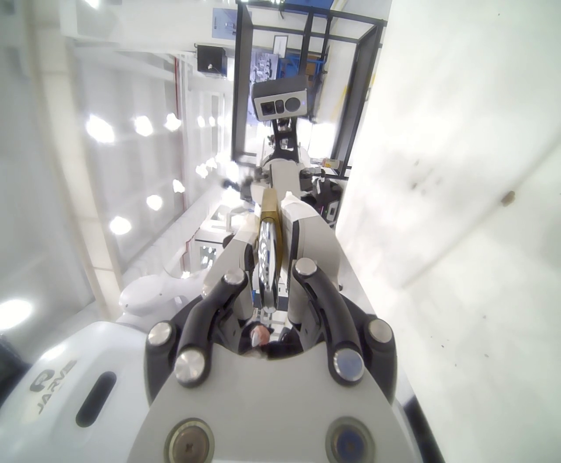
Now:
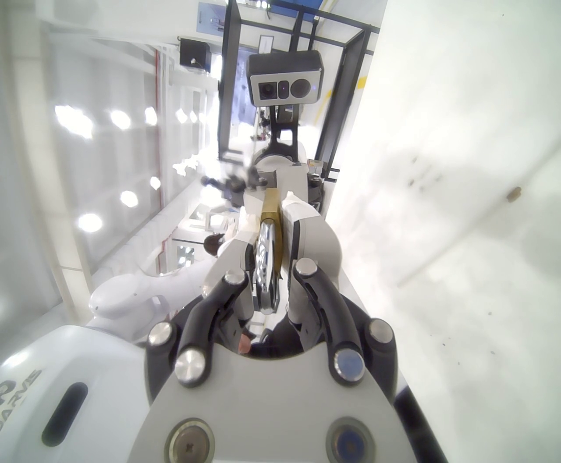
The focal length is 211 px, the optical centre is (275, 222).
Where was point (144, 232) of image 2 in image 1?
[169, 233]
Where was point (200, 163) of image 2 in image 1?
[221, 165]
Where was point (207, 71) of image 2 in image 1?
[224, 75]
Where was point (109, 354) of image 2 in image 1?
[135, 347]
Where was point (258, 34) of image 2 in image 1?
[272, 35]
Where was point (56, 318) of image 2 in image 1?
[89, 314]
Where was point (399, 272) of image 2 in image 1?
[404, 273]
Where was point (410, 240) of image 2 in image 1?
[414, 242]
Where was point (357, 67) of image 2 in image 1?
[370, 62]
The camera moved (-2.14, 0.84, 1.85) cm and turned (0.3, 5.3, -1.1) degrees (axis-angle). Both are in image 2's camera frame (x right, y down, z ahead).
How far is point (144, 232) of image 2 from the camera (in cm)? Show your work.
Match in image 1: (169, 233)
Lens distortion: small
With the camera's turn undone = (169, 233) rotated by (-0.3, -5.3, 1.1) degrees = (143, 232)
Shift in x = 143 − 144 = -1 px, too small to triangulate
Depth ≈ 486.8 cm
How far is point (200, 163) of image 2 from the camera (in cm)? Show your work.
Match in image 1: (221, 165)
Lens distortion: small
With the camera's turn undone = (221, 165) rotated by (-0.3, -5.3, 1.1) degrees = (201, 163)
Shift in x = 201 − 200 = 1 px, too small to triangulate
Depth ≈ 619.7 cm
